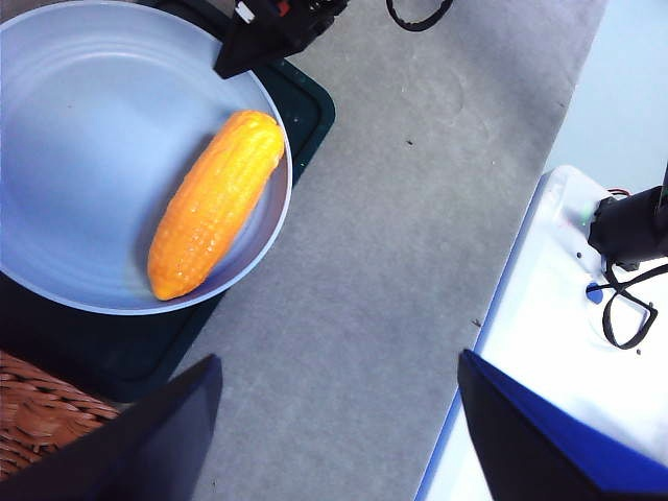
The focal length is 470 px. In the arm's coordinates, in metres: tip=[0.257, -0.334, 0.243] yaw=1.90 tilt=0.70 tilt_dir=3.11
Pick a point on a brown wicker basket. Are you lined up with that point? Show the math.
Brown wicker basket: at (31, 419)
Spot straight below the gripper: (252, 383)
Gap right in the picture ≈ -0.117 m
Gap up in the picture ≈ -0.019 m
Picture right, in the arm's axes = (cos(yaw), sin(yaw)) = (cos(1.90), sin(1.90)) = (-0.323, 0.946)
Picture up, in the arm's axes = (-sin(yaw), cos(yaw)) = (-0.946, -0.323)
Move = gap right · picture right + gap up · picture up = -0.117 · (-0.323, 0.946) + (-0.019) · (-0.946, -0.323) = (0.056, -0.105) m
Goal = tip + move = (0.257, -0.334) + (0.056, -0.105) = (0.313, -0.439) m
Length of the move = √(0.056² + (-0.105)²) = 0.119 m
Lined up (within 0.02 m)? 0.119 ≥ 0.02, so no
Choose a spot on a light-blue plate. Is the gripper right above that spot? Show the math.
Light-blue plate: at (85, 125)
Spot straight below the gripper: (252, 383)
Gap right in the picture ≈ -0.121 m
Gap up in the picture ≈ 0.165 m
Picture right, in the arm's axes = (cos(yaw), sin(yaw)) = (cos(1.90), sin(1.90)) = (-0.323, 0.946)
Picture up, in the arm's axes = (-sin(yaw), cos(yaw)) = (-0.946, -0.323)
Move = gap right · picture right + gap up · picture up = -0.121 · (-0.323, 0.946) + 0.165 · (-0.946, -0.323) = (-0.117, -0.168) m
Goal = tip + move = (0.257, -0.334) + (-0.117, -0.168) = (0.140, -0.502) m
Length of the move = √((-0.117)² + (-0.168)²) = 0.205 m
Lined up (within 0.02 m)? 0.205 ≥ 0.02, so no
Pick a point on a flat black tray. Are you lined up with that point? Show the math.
Flat black tray: at (105, 346)
Spot straight below the gripper: (252, 383)
Gap right in the picture ≈ -0.092 m
Gap up in the picture ≈ 0.022 m
Picture right, in the arm's axes = (cos(yaw), sin(yaw)) = (cos(1.90), sin(1.90)) = (-0.323, 0.946)
Picture up, in the arm's axes = (-sin(yaw), cos(yaw)) = (-0.946, -0.323)
Move = gap right · picture right + gap up · picture up = -0.092 · (-0.323, 0.946) + 0.022 · (-0.946, -0.323) = (0.009, -0.094) m
Goal = tip + move = (0.257, -0.334) + (0.009, -0.094) = (0.266, -0.428) m
Length of the move = √(0.009² + (-0.094)²) = 0.094 m
Lined up (within 0.02 m)? 0.094 ≥ 0.02, so no
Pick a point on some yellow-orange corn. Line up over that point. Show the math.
Yellow-orange corn: at (214, 204)
Spot straight below the gripper: (252, 383)
Gap right in the picture ≈ -0.035 m
Gap up in the picture ≈ 0.106 m
Picture right, in the arm's axes = (cos(yaw), sin(yaw)) = (cos(1.90), sin(1.90)) = (-0.323, 0.946)
Picture up, in the arm's axes = (-sin(yaw), cos(yaw)) = (-0.946, -0.323)
Move = gap right · picture right + gap up · picture up = -0.035 · (-0.323, 0.946) + 0.106 · (-0.946, -0.323) = (-0.089, -0.067) m
Goal = tip + move = (0.257, -0.334) + (-0.089, -0.067) = (0.168, -0.401) m
Length of the move = √((-0.089)² + (-0.067)²) = 0.111 m
Lined up already (within 0.02 m)? 0.111 ≥ 0.02, so no
